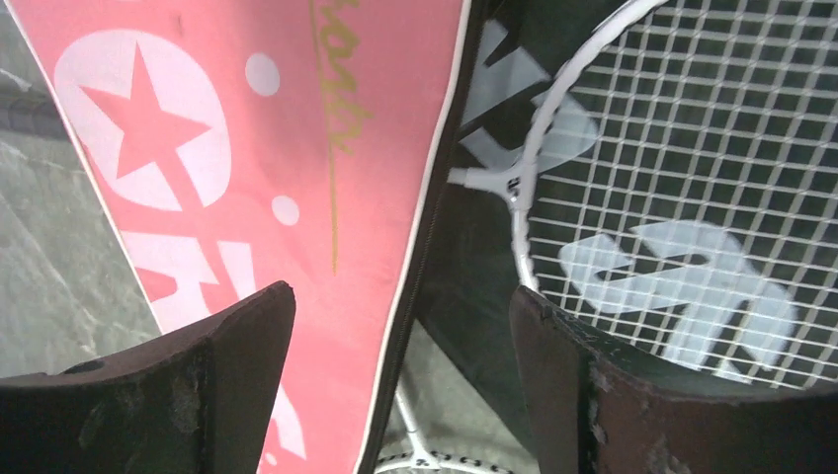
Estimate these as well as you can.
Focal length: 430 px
Q1. To grab the white racket at [676, 224], should the gripper move toward the left or right side of the image?
A1. right

Q2. Is the gripper's horizontal pixel coordinate larger or smaller than the white racket at [676, 224]'s, when x is measured from the right edge of the camera image?
A2. larger

Q3. If this photo were rotated 180 degrees, would the pink SPORT cover at [254, 109] end up right of centre?
A3. yes

Q4. Which side edge, right or left, could the pink SPORT cover at [254, 109] reach only after the longer sideways trip?
A4. right

